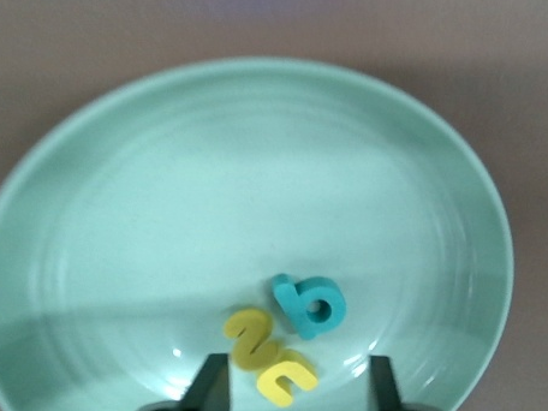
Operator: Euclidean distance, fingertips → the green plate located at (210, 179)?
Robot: Around 7.9 cm, I'd say.
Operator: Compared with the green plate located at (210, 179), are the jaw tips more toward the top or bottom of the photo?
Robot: The jaw tips are closer to the bottom edge than the green plate located at (210, 179).
